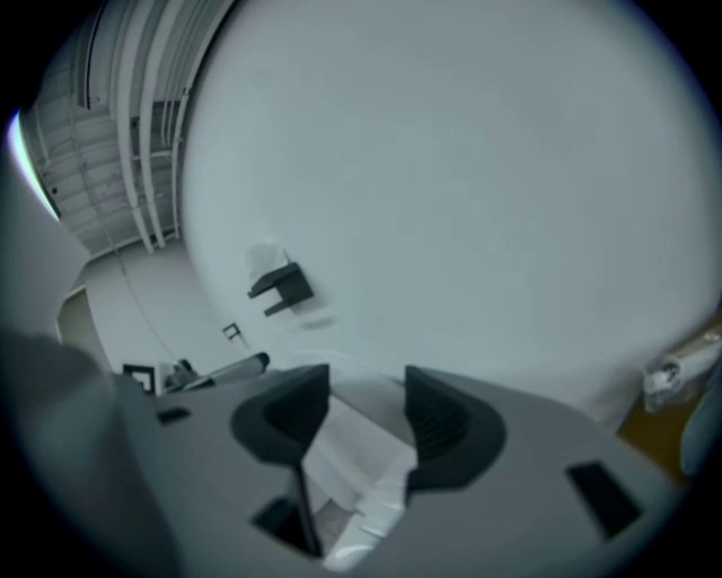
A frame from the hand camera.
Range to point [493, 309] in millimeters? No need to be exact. about 218mm
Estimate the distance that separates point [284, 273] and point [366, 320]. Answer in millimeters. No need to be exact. about 213mm
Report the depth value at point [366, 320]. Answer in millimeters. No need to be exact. about 360mm
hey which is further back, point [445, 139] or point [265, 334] point [265, 334]
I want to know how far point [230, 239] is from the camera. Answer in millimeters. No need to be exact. about 589mm
